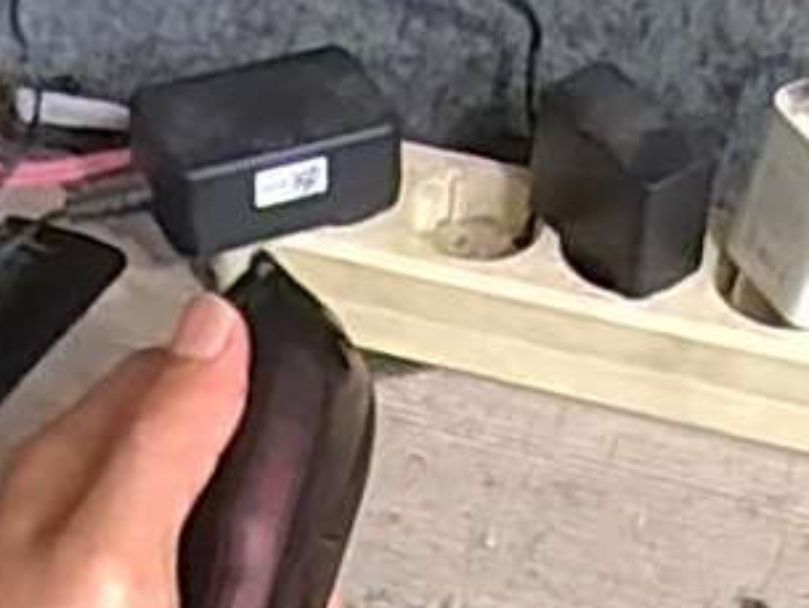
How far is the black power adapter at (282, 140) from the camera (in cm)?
46.2
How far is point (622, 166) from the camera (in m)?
0.445
